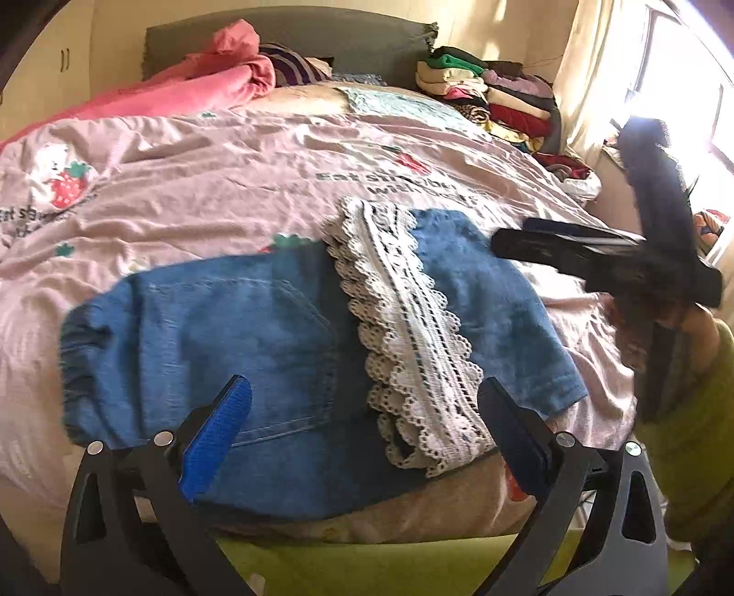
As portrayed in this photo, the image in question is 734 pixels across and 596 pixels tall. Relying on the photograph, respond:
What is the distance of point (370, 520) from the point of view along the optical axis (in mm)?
127

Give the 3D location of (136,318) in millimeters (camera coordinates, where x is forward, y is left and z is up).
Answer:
(119, 126, -9)

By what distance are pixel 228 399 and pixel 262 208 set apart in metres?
0.230

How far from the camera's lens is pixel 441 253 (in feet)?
0.790

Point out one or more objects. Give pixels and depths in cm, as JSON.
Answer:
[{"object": "pants", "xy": [238, 330], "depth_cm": 15.0}, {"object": "bed", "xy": [229, 193], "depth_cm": 27.6}]

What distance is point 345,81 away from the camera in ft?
4.432

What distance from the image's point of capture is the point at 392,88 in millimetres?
1360

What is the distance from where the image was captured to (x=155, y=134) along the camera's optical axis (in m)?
0.340

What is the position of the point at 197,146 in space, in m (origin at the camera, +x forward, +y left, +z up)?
(0.345, 0.268, 0.250)

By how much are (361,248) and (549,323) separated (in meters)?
0.169

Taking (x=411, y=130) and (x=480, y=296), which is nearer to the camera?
(x=480, y=296)

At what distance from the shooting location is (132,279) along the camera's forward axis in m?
0.136

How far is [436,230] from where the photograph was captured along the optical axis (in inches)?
10.27

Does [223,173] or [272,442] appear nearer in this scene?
[272,442]

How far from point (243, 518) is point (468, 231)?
11.93 inches

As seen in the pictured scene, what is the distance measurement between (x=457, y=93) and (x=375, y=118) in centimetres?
119.4

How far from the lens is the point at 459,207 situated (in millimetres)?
341

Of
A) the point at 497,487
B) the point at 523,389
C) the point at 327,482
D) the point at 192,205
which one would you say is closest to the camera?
the point at 327,482
